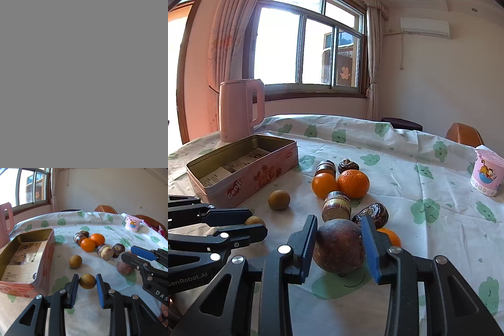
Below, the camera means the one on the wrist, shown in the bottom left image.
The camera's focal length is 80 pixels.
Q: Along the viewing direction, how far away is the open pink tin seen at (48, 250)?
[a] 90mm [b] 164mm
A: [b] 164mm
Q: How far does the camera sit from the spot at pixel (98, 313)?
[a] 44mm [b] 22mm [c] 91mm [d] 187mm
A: [c] 91mm
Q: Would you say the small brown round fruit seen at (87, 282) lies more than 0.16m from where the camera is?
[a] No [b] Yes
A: [a] No
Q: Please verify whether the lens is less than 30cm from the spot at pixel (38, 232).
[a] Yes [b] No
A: [a] Yes
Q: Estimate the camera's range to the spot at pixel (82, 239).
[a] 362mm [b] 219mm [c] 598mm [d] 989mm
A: [b] 219mm
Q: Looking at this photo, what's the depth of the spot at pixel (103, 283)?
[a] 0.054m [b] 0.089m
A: [b] 0.089m
